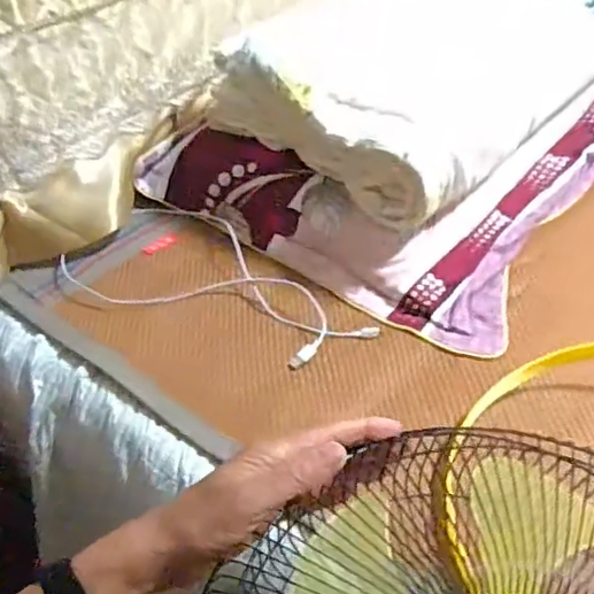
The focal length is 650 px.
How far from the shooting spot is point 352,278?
31.03 inches

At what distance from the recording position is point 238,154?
33.68 inches

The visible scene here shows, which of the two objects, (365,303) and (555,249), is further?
(555,249)

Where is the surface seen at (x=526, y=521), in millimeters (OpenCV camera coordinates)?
(143, 142, 411)

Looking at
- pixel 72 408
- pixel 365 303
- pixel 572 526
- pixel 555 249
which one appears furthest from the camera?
pixel 555 249

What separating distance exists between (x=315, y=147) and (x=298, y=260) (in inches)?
4.97

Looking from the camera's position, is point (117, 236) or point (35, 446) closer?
point (35, 446)

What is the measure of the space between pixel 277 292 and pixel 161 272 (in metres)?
0.152

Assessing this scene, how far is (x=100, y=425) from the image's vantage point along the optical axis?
64.2cm

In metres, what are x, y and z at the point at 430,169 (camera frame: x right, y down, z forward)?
(0.126, -0.117, 0.702)

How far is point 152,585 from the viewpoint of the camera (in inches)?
13.62

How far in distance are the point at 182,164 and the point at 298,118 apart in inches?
6.59

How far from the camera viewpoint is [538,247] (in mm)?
850

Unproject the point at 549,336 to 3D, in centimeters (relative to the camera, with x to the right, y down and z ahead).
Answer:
(25.6, 4.7, 71.8)

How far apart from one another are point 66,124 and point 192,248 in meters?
0.200

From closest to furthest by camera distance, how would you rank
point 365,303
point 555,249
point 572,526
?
1. point 572,526
2. point 365,303
3. point 555,249

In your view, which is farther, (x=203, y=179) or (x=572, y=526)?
(x=203, y=179)

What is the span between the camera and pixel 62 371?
0.675 m

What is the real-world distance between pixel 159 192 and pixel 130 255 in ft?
0.351

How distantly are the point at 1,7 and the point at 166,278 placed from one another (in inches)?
12.65

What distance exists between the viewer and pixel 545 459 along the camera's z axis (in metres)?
0.439

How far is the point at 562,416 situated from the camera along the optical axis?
0.632 m

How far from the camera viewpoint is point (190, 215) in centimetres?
85.1
